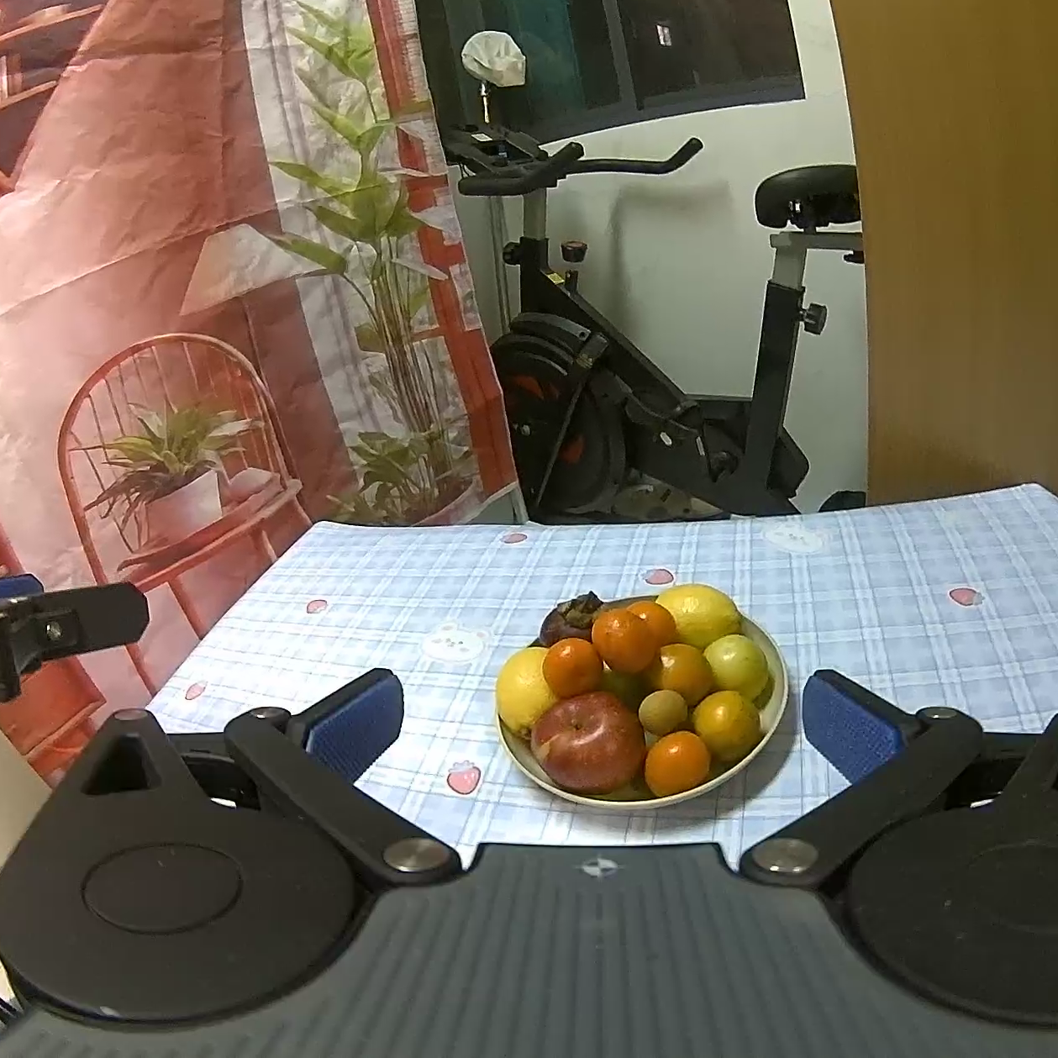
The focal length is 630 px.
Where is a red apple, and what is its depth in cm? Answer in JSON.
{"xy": [589, 741], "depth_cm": 32.8}
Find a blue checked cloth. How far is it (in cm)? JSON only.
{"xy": [899, 586], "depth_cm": 47.5}
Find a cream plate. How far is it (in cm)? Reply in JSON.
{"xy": [778, 681], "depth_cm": 38.9}
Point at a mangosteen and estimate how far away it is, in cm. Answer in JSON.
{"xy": [571, 620], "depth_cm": 42.6}
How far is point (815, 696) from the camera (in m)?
0.12
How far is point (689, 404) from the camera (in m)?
1.04
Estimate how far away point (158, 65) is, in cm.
62.2
